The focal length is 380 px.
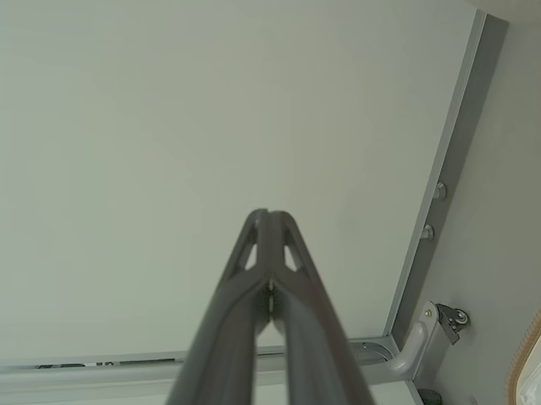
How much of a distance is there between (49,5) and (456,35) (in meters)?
0.63

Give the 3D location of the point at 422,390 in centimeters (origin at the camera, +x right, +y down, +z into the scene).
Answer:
(35.0, 43.5, 89.4)

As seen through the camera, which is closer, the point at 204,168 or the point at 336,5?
the point at 336,5

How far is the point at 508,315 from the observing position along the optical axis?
65.6 centimetres

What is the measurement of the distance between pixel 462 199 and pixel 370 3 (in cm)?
42.9

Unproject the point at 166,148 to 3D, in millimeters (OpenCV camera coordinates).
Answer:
(-180, -94, 652)

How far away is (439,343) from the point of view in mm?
868

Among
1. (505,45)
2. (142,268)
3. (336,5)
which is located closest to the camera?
(336,5)

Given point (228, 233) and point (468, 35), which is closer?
point (468, 35)

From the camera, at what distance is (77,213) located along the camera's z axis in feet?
2.25

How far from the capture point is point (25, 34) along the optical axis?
0.53 metres

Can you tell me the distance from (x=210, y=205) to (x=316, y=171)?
8.32 inches

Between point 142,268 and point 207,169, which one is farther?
point 142,268

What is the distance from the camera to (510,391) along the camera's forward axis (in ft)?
1.50

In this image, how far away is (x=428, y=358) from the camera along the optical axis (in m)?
0.92

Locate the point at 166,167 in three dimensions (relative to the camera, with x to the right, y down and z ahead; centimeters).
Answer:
(-18.6, -6.3, 66.9)

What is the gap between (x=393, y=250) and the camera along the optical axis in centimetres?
83.3

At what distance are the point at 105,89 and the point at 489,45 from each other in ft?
2.14

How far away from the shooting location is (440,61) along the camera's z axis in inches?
24.96

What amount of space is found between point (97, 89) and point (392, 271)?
703mm

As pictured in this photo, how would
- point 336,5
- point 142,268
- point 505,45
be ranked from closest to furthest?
1. point 336,5
2. point 505,45
3. point 142,268

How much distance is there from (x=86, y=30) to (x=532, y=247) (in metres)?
0.76

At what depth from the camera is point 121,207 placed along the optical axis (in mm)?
694
